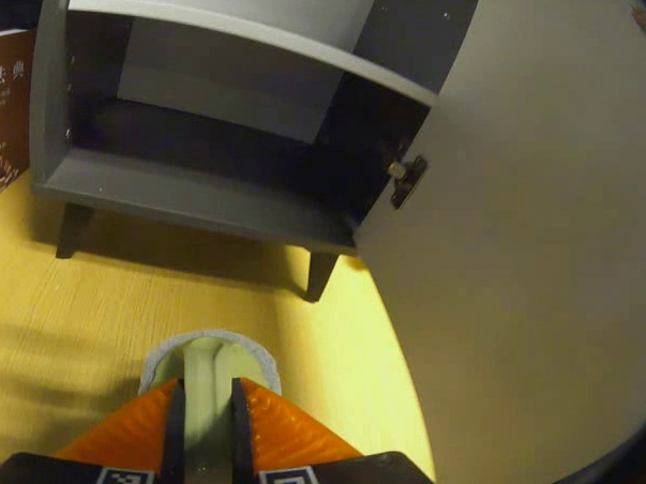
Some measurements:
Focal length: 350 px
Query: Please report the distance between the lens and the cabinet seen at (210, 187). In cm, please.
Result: 34.7
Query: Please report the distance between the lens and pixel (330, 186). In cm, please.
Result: 48.1
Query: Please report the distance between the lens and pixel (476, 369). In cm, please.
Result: 22.4
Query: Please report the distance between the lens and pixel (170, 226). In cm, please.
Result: 43.9
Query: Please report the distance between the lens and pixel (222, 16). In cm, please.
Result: 19.7
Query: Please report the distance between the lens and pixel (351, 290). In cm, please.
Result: 52.4
